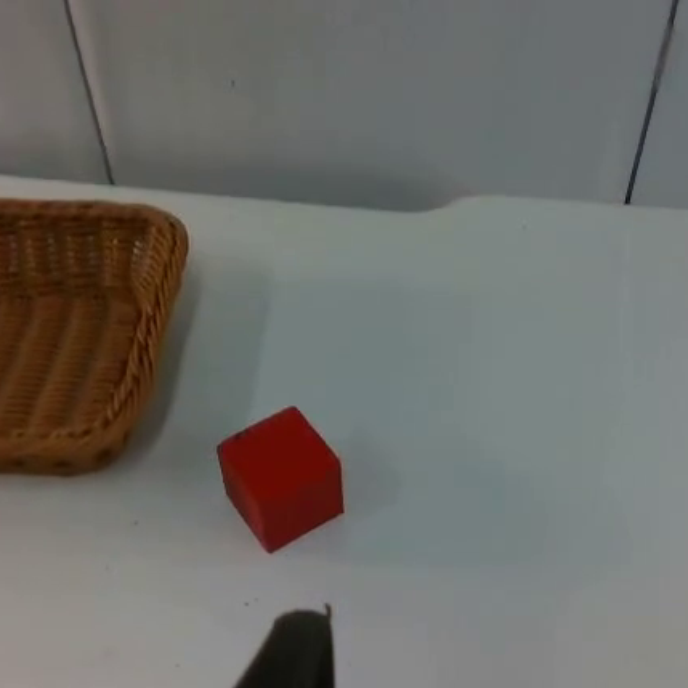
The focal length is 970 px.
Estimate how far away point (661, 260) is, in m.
0.68
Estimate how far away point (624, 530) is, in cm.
53.7
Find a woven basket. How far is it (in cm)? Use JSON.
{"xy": [15, 313], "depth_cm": 63.4}
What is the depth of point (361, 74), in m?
0.67
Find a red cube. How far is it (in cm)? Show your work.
Position in the image: (283, 472)
Endpoints: (253, 425), (312, 528)
Apparent size = √((312 - 253)² + (528 - 425)²) = 119 px
True size ≈ 6.5 cm
Depth = focal length · true size / apparent size = 970 · 6.5 / 119 = 53.0 cm
